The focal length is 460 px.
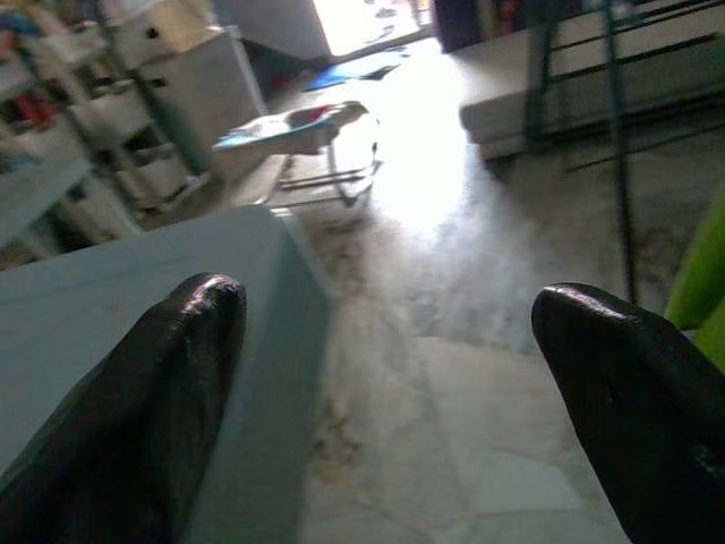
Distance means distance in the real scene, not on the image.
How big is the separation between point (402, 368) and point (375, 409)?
10.9cm

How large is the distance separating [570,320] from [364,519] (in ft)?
2.743

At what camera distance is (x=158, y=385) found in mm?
61

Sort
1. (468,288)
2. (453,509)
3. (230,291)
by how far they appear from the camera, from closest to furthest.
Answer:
1. (230,291)
2. (453,509)
3. (468,288)

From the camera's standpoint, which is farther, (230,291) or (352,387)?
(352,387)

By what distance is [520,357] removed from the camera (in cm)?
94.0

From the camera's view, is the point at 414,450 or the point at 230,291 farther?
the point at 414,450

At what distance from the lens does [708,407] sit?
0.183 feet

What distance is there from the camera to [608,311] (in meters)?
0.075

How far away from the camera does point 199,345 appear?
0.247 feet

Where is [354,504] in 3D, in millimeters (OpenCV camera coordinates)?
(-23, 418, 826)

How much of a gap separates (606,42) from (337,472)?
86.6cm

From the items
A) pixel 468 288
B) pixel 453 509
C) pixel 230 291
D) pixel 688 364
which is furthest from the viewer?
pixel 468 288

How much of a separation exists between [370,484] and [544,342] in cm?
83.1

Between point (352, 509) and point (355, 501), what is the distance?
0.013 meters

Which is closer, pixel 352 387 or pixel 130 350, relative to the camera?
pixel 130 350

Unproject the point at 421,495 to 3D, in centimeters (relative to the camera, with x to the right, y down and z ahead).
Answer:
(9.8, 39.4, 81.0)

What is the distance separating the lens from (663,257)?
1.014m

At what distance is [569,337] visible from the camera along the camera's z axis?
88 millimetres

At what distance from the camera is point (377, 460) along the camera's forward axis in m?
0.867

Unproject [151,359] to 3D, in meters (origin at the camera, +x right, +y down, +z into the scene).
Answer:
(-0.030, 0.012, 0.063)

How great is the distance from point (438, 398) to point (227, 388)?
882 millimetres

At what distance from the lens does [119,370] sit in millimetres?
62
